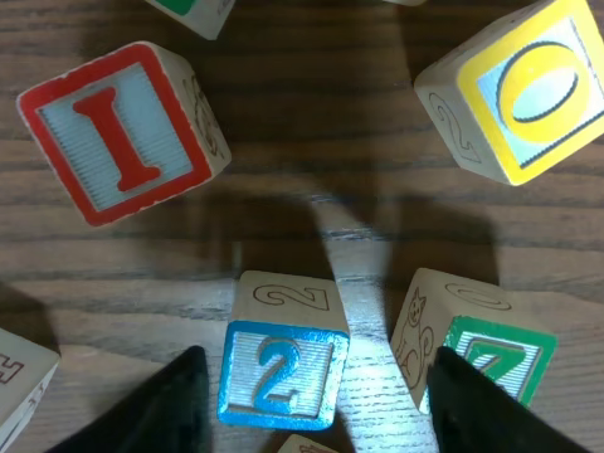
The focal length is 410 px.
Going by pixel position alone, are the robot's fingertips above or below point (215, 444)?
above
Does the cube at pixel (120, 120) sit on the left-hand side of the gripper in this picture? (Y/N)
Y
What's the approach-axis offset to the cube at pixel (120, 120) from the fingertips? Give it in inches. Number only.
0.4
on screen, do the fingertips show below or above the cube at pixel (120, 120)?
below
